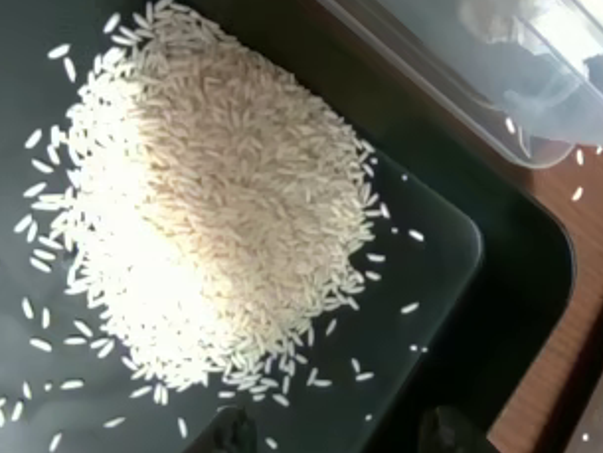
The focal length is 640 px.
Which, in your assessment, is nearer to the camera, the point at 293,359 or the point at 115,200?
the point at 115,200

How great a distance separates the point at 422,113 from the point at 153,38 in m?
0.087

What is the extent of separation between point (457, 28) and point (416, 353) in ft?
0.385

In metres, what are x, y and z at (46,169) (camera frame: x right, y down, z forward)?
(-0.075, -0.017, 0.192)

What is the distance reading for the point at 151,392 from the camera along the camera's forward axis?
214 millimetres

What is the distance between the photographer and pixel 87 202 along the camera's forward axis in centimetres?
19.7

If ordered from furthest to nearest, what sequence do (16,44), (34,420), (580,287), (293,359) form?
(580,287)
(293,359)
(34,420)
(16,44)

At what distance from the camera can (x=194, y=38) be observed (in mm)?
197

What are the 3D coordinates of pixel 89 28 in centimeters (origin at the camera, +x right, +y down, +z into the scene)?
(-6.1, -5.8, 18.9)

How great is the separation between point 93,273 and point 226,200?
0.046m

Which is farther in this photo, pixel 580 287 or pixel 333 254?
pixel 580 287

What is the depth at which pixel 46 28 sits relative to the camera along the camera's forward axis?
0.609ft

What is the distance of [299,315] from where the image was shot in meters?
0.223

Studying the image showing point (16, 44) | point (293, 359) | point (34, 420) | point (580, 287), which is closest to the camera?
point (16, 44)

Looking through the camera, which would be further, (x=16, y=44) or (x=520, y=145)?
(x=520, y=145)

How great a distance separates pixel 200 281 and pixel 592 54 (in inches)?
5.24

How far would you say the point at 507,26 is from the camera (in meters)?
0.179

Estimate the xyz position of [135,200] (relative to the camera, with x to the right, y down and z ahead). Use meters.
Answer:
(-0.051, -0.008, 0.201)

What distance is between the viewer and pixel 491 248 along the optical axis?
0.774ft

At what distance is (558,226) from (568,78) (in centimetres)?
5.1

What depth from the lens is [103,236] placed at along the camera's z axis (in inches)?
7.87

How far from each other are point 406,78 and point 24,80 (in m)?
0.119

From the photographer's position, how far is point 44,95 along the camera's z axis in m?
0.189
